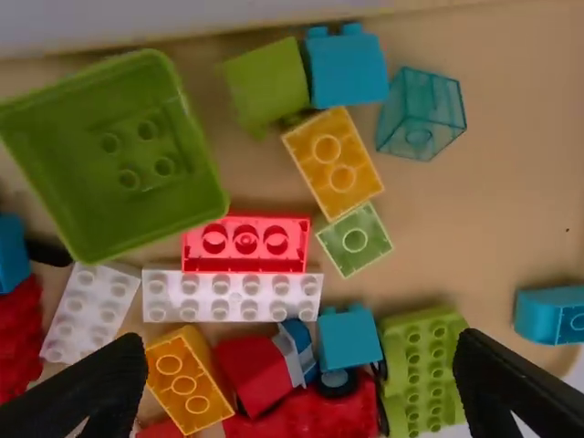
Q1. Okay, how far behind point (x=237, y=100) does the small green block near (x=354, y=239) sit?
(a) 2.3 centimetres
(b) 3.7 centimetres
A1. b

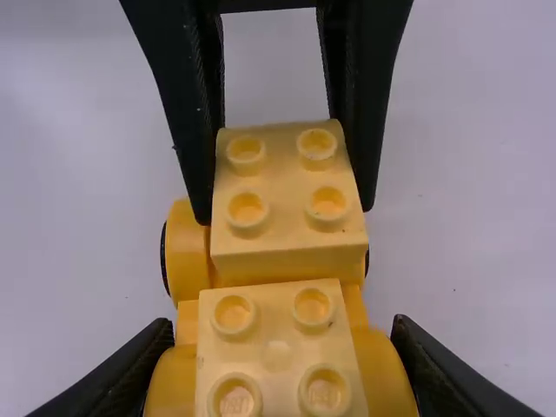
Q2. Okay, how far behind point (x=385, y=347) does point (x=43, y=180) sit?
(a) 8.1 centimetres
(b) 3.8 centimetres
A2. a

